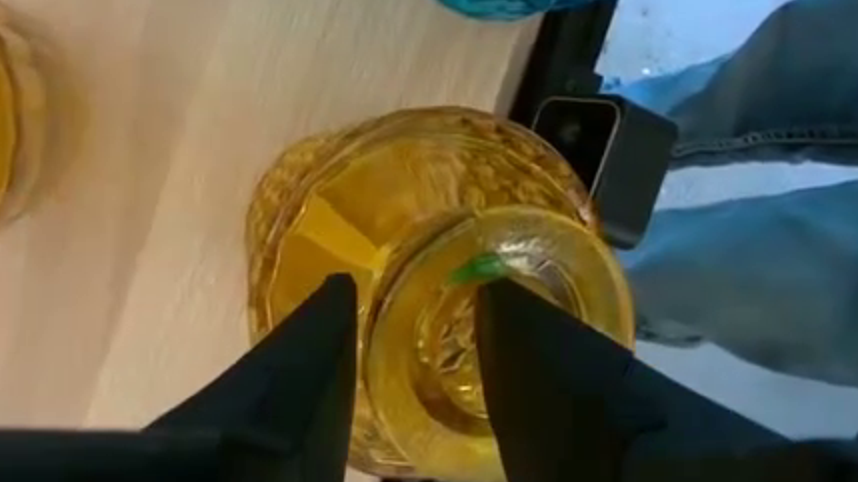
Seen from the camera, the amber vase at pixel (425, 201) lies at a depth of 4 inches.
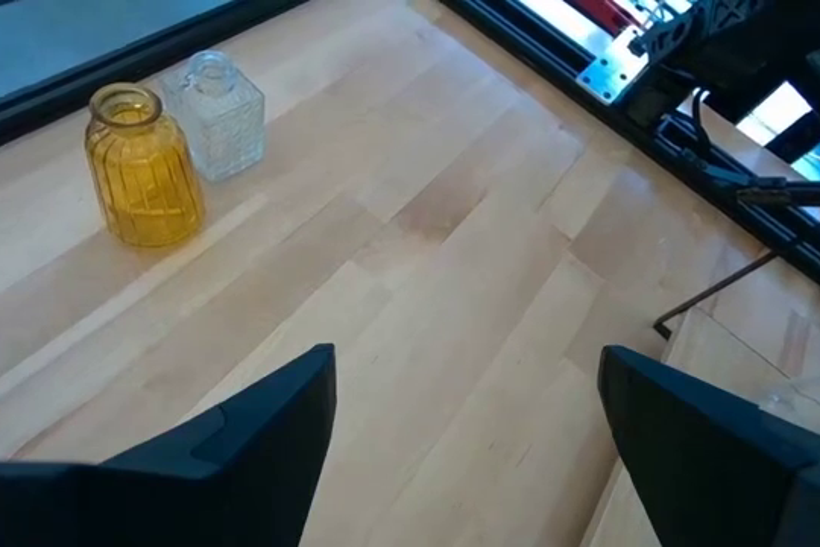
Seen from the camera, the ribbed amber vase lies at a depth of 12 inches.
